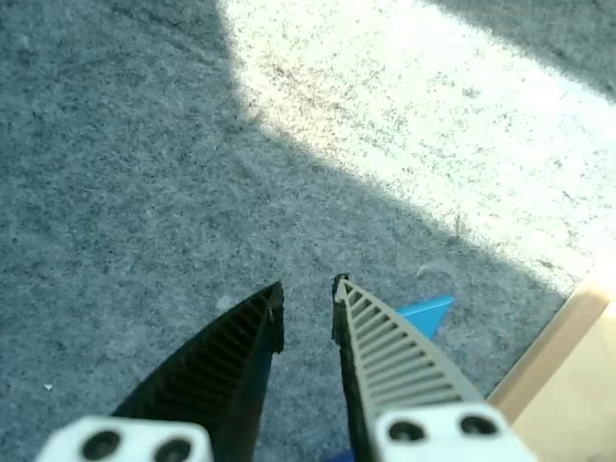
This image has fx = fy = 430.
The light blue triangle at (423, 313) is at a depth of 17 centimetres.
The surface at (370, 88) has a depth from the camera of 18 centimetres.
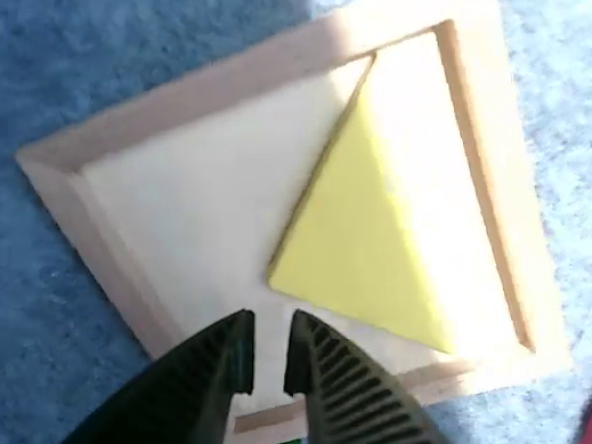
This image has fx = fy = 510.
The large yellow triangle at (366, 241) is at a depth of 14 centimetres.
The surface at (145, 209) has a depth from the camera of 14 centimetres.
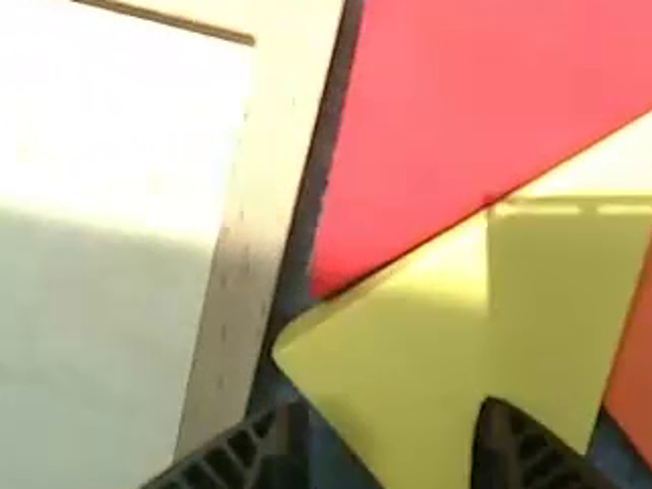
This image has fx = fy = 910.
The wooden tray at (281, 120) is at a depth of 12 centimetres.
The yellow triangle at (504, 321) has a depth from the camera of 13 centimetres.
